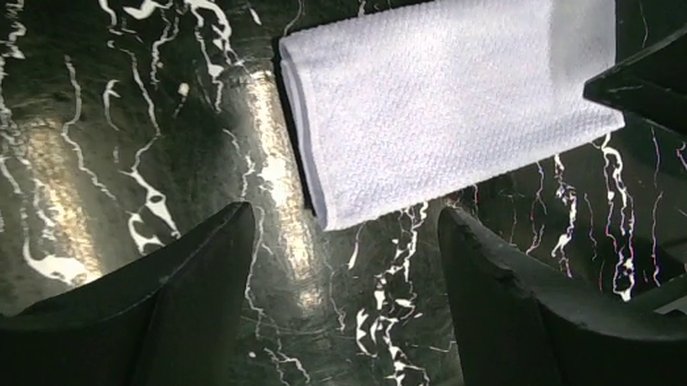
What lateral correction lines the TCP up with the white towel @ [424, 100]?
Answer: Approximately 1.9 in to the right.
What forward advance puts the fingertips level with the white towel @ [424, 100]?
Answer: 6.3 in in the pointing direction.
